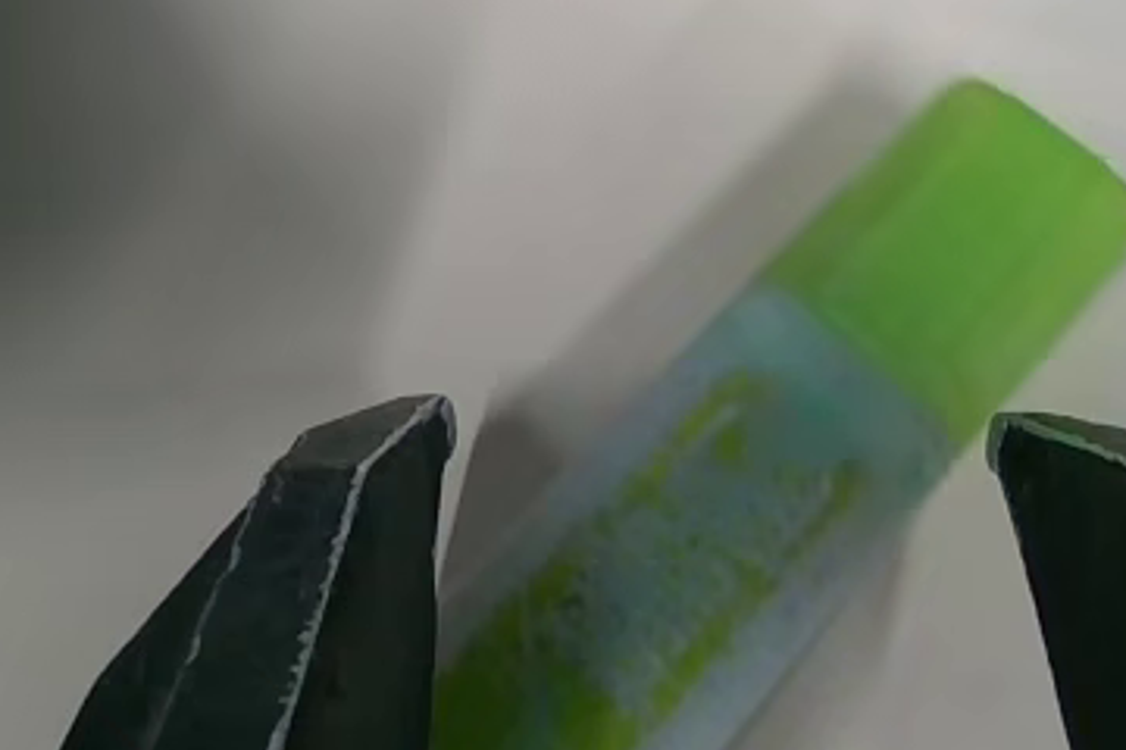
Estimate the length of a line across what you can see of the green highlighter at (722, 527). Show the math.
Actual size ≈ 2.6 cm
Opposite edges: (609, 432), (829, 617)
Size in the image = √((829 − 609)² + (617 − 432)²) = 287 px
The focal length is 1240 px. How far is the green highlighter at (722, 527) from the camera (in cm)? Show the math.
Depth = focal length × actual size ÷ size in the image = 1240 × 2.6 ÷ 287 = 11.2 cm
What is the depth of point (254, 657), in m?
0.064
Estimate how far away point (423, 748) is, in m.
0.088
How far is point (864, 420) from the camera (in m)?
0.116
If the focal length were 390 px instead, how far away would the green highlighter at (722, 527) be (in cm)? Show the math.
Depth = focal length × actual size ÷ size in the image = 390 × 2.6 ÷ 287 = 3.5 cm
